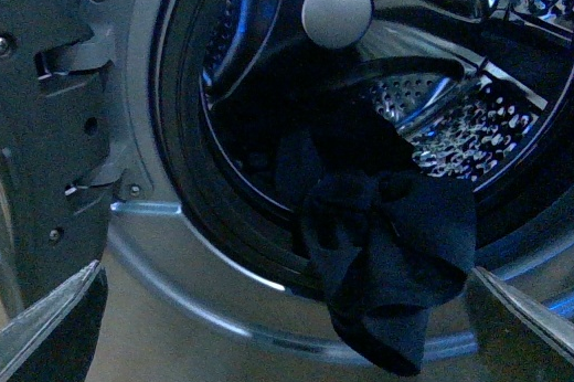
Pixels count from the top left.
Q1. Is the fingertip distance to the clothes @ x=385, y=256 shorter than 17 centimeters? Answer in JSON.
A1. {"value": false}

